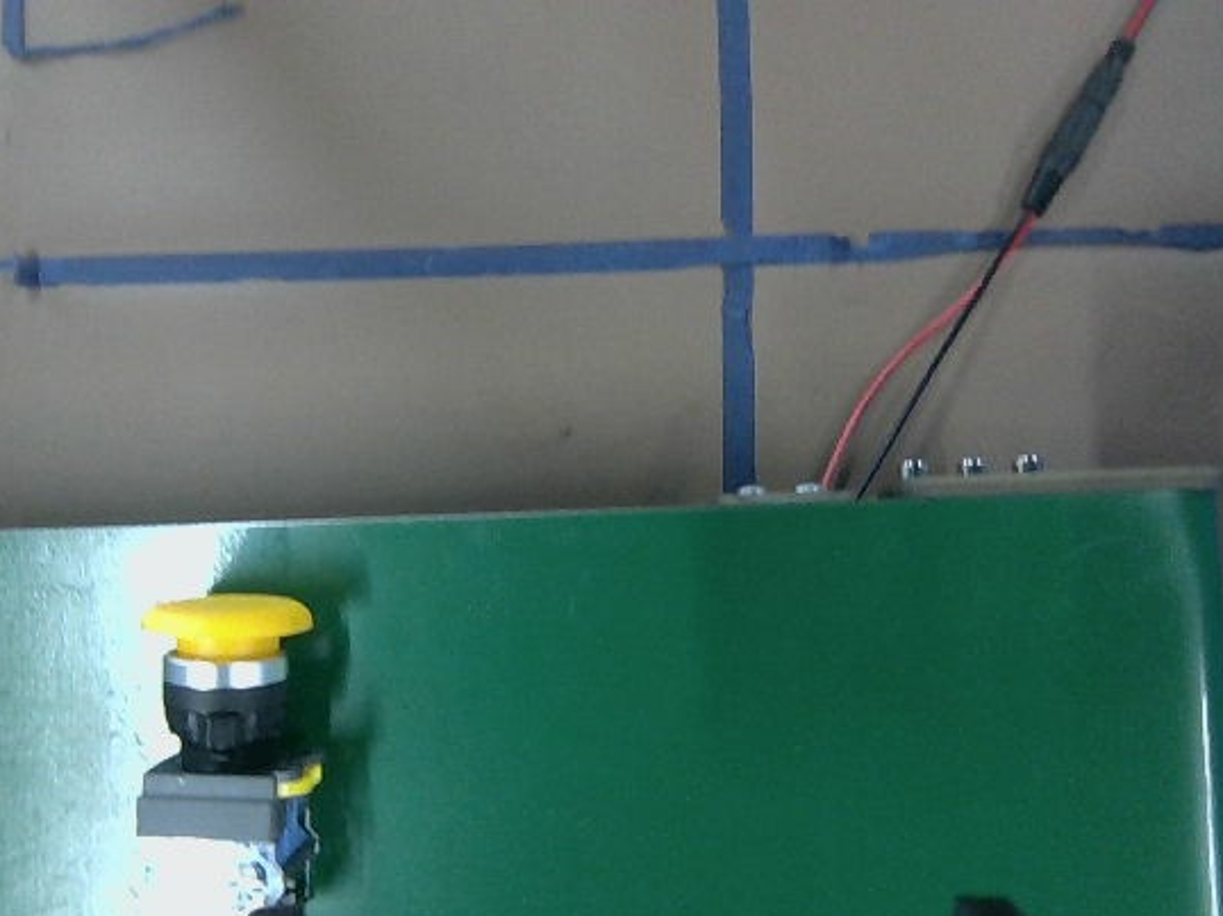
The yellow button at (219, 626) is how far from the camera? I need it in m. 0.257 m.
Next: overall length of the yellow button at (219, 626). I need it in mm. 39 mm.
